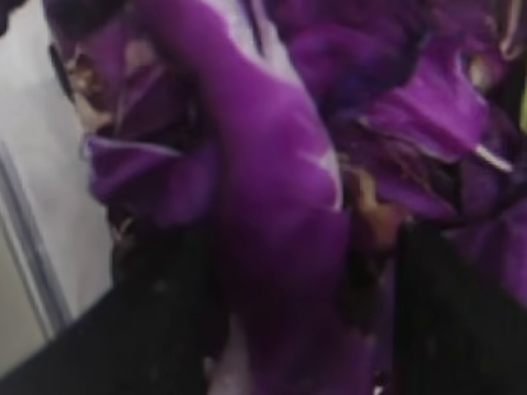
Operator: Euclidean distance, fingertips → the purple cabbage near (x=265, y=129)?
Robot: 2.7 centimeters.
